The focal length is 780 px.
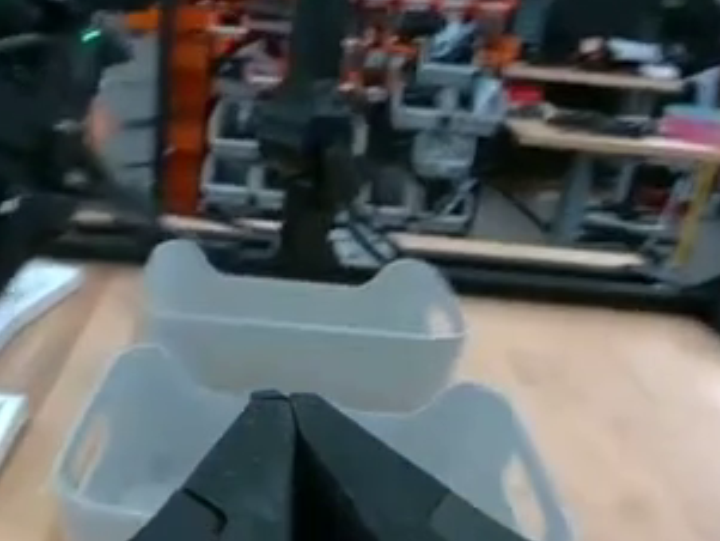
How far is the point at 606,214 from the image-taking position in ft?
11.86

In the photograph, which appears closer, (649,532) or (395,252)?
(649,532)

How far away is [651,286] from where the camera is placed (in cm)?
79.6

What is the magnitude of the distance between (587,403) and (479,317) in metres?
0.15

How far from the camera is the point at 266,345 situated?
43.3 centimetres

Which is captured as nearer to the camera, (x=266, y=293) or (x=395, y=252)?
(x=266, y=293)

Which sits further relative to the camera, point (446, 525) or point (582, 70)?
point (582, 70)

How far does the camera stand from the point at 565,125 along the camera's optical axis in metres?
2.40

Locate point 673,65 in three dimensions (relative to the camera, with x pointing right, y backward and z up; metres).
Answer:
(1.332, -3.723, 0.890)

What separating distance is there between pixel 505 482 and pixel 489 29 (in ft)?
6.46

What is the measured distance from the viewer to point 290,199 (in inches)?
28.65

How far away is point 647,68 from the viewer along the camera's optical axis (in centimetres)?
365.8

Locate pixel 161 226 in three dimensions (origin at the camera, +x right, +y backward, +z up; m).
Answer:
(-0.194, -0.737, 0.043)

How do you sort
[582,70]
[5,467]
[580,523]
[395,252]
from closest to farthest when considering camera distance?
[5,467] < [580,523] < [395,252] < [582,70]

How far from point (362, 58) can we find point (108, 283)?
5.595ft

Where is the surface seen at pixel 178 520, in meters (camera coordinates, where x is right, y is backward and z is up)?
(-0.016, -0.066, -0.022)

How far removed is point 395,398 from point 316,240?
300 mm

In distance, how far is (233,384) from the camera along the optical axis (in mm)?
434

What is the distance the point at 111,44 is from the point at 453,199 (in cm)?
187.4

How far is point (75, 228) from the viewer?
28.65 inches

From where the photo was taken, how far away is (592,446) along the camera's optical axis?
52.6cm

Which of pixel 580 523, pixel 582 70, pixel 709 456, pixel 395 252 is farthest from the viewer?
pixel 582 70

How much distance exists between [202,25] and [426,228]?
0.91 m
